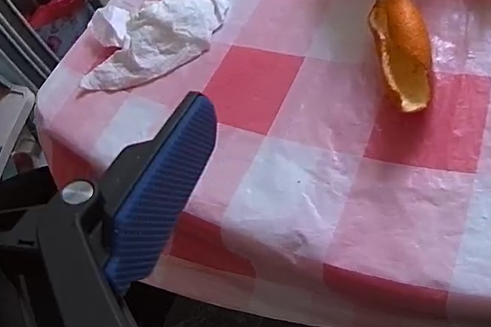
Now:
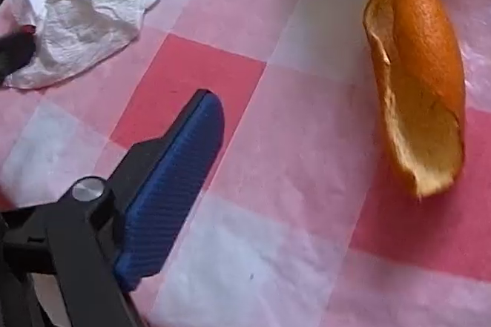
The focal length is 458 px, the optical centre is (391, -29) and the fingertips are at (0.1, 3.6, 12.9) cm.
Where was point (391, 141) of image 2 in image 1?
[388, 85]
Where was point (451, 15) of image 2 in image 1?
[424, 16]
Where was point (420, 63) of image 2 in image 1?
[404, 38]
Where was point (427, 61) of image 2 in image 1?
[407, 36]
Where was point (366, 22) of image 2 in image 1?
[370, 23]
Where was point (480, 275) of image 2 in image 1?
[448, 167]
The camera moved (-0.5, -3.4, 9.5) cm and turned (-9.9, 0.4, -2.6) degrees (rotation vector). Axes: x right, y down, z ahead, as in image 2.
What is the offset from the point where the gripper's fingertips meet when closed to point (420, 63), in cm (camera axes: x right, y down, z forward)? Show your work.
Same point in image 1: (404, 38)
Lens distortion: small
With the camera's turn undone = (404, 38) rotated by (9.9, -0.4, 2.6) degrees = (399, -41)
Parallax in y = -41 - 63 = -104 px
Pixels from centre = -41 - (-29) = -12 px
Depth = (focal length × move down - pixels from centre × move ahead) / parallax = (458 × (-3.4) - (-12) × 9.5) / (-104) = (-1557.2 - (-114)) / (-104) = -1443.2 / (-104) = 13.9 cm
Right of the camera = (x - centre x) × depth / focal length = (420 - 391) × 13.9 / 458 = 0.9 cm
Down from the camera = (y - centre y) × depth / focal length = (63 - (-29)) × 13.9 / 458 = 2.8 cm
From the fingertips = (right, down, depth) - fingertips = (0.9, 2.8, 13.9) - (0.1, 3.6, 12.9) = (0.8, -0.8, 1.0) cm
If I closed now, would that point be between the fingertips? maybe
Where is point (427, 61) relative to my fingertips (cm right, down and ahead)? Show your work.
Same point in image 1: (407, 36)
Lens distortion: small
With the camera's turn undone = (407, 36) rotated by (9.9, -0.4, 2.6) degrees = (403, -43)
Parallax in y = -43 - 61 = -104 px
Pixels from centre = -43 - (-29) = -14 px
Depth = (focal length × move down - pixels from centre × move ahead) / parallax = (458 × (-3.4) - (-14) × 9.5) / (-104) = (-1557.2 - (-133)) / (-104) = -1424.2 / (-104) = 13.7 cm
Right of the camera = (x - centre x) × depth / focal length = (427 - 391) × 13.7 / 458 = 1.1 cm
Down from the camera = (y - centre y) × depth / focal length = (61 - (-29)) × 13.7 / 458 = 2.7 cm
From the fingertips = (right, down, depth) - fingertips = (1.1, 2.7, 13.7) - (0.1, 3.6, 12.9) = (1.0, -0.9, 0.8) cm
If I closed now, would that point be between the fingertips? maybe
